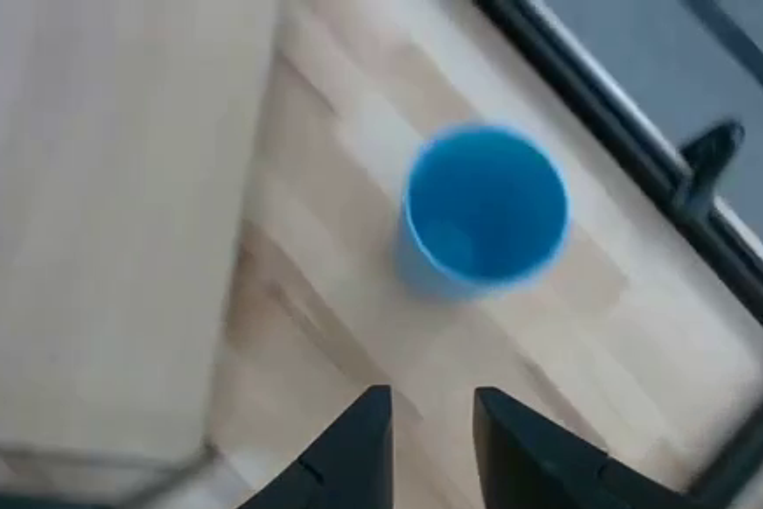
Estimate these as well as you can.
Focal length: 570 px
Do I correct left or right to get aligned with the small light-blue cup?
Right.
How far do I shift left or right to line up with the light wooden board at [48, 119]? Answer in centimetres.
Left 19.0 centimetres.
Approach-axis distance from fingertips to the light wooden board at [48, 119], please. Answer in centimetres.
21.3 centimetres.
Teleop check — nudging the hand 20 centimetres forward, would it still be short of the small light-blue cup? True or false?
True.
